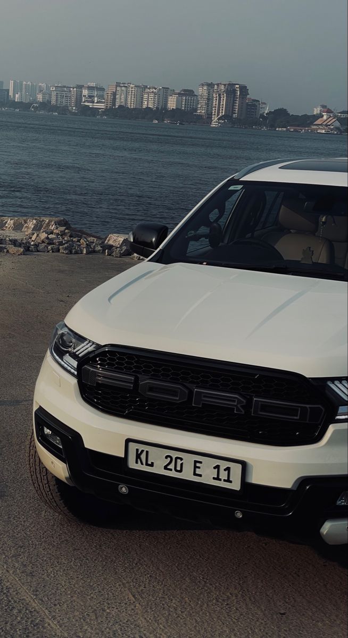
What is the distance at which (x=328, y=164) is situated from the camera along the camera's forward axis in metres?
4.77

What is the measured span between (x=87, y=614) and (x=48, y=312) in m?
5.03

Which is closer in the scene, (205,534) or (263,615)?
(263,615)

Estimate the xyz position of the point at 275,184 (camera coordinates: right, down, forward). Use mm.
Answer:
(650, -865, 4547)

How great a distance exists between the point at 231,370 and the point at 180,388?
0.23m

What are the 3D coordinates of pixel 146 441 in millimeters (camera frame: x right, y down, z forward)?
(-113, 495, 2863)

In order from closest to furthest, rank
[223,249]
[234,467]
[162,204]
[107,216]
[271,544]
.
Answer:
1. [234,467]
2. [271,544]
3. [223,249]
4. [107,216]
5. [162,204]

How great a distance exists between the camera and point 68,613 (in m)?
2.95

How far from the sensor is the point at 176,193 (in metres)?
44.5

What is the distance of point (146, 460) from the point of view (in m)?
2.88

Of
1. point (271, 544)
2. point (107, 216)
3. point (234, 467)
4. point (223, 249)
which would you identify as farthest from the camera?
point (107, 216)

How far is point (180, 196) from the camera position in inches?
1683

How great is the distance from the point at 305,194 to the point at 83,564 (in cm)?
251

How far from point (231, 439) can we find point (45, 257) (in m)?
8.73

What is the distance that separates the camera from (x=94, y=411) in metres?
3.00

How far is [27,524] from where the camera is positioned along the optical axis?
3631 mm

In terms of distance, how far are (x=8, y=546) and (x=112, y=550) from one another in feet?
1.65

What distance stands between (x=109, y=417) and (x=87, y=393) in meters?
0.16

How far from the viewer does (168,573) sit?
10.6 ft

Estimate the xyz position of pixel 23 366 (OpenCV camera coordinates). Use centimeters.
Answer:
(-126, 40, 593)

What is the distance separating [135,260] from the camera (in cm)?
1166

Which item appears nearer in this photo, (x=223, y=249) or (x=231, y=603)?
(x=231, y=603)

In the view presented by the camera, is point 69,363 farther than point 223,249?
No
